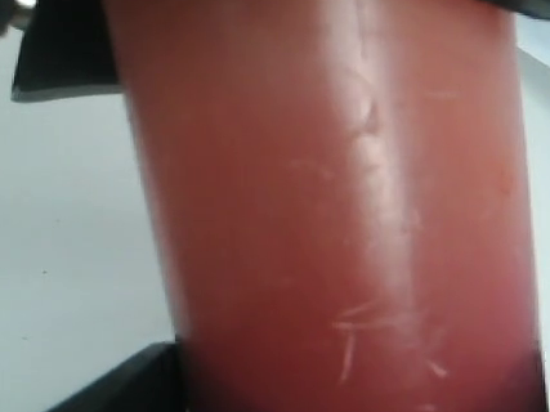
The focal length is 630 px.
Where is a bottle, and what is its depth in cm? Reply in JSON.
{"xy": [349, 256], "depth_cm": 8.7}
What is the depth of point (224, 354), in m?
0.094
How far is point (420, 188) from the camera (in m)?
0.088
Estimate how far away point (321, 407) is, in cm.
9.0
